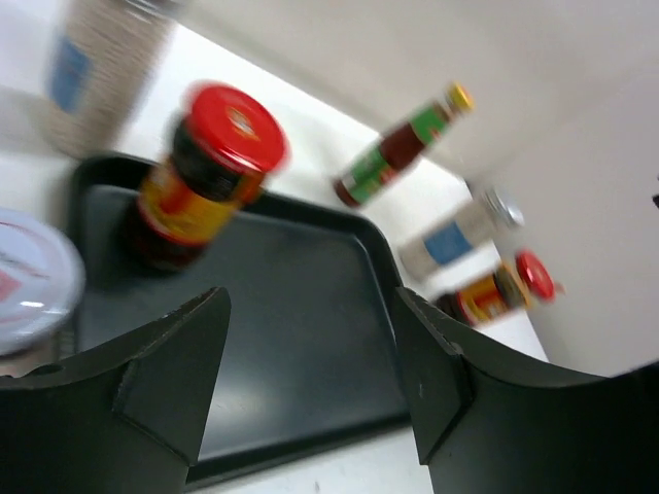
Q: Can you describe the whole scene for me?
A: A dark rectangular tray sits on a white surface, with a red-lidded jar with a yellow and red label at one corner. Around it are clear containers with blue labels, a dark bottle with a green label and yellow cap, another red-lidded jar, and a pale round lid at the left edge. Two black gripper fingers come in from the bottom of the view.
Q: What's the z-distance of the tray at pixel x=299, y=319 from the camera? Use centimetres. Tell me briefly.
A: The depth is 37 cm.
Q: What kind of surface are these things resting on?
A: A plain white surface
Q: Could you tell me how far apart the surface at x=28, y=201 and the red-lidded jar at pixel x=211, y=174 really are? Use centimetres. Tell me briefly.
A: Estimated: 15 cm.
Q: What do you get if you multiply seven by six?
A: Seven times six is forty-two.
Q: If I drew a straight line from the sauce bottle at pixel x=396, y=149 to the tray at pixel x=299, y=319, how long would it be? Use centimetres. Tell me briefly.
A: The distance is about 23 cm.
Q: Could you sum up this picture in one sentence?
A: A gripper's two dark fingers reach over a black tray with a red-lidded jar in it, while other jars and bottles stand around it on a white surface.
